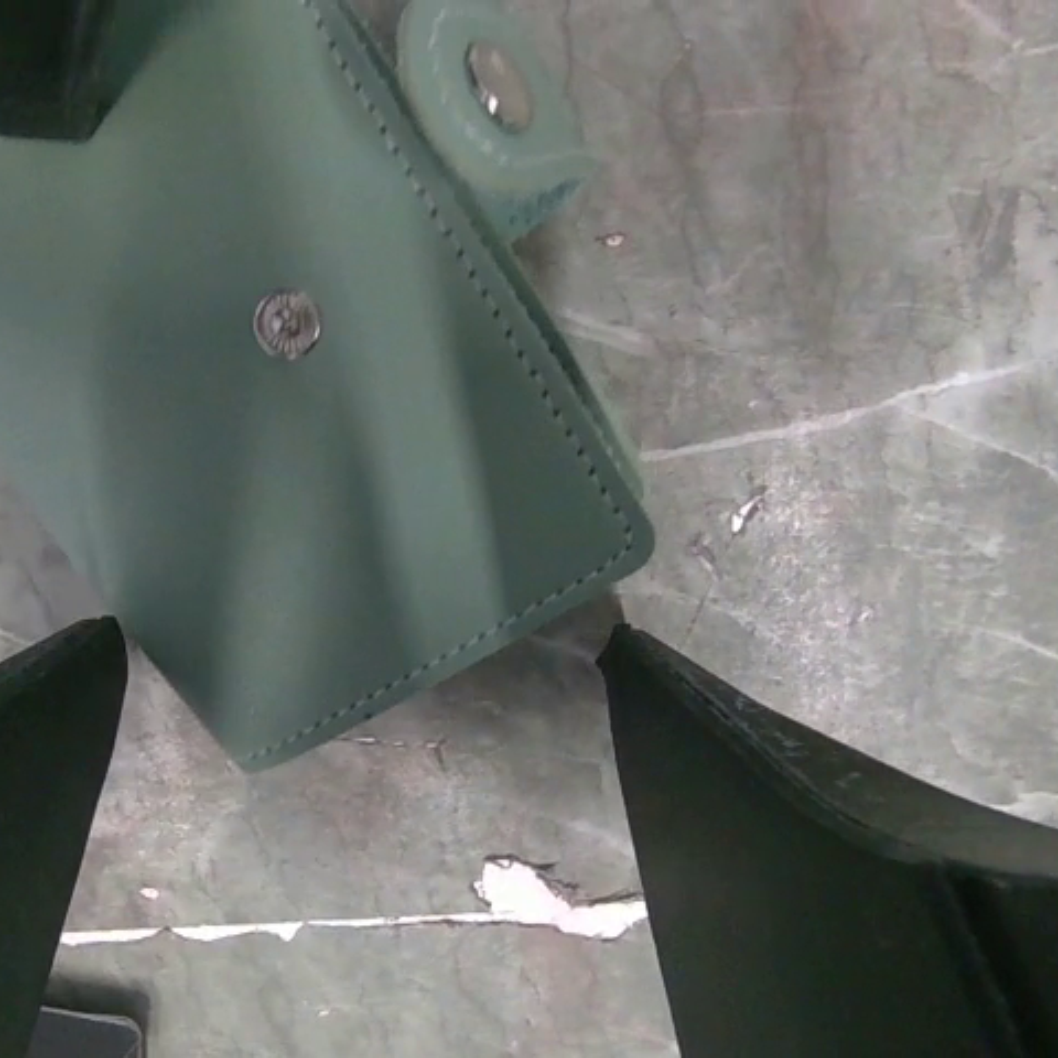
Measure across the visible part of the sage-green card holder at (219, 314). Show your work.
Physical span ≈ 8.4 cm
Opposite edges: (97, 133), (462, 668)
Span in the image = √((462 − 97)² + (668 − 133)²) = 648 px
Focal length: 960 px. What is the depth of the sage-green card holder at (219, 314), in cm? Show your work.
Distance from the camera = focal length × physical span ÷ span in the image = 960 × 8.4 ÷ 648 = 12.4 cm
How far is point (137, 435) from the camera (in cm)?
12.9
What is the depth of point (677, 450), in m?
0.145
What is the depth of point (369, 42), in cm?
11.4
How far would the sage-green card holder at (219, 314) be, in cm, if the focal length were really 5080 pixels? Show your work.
Distance from the camera = focal length × physical span ÷ span in the image = 5080 × 8.4 ÷ 648 = 65.9 cm
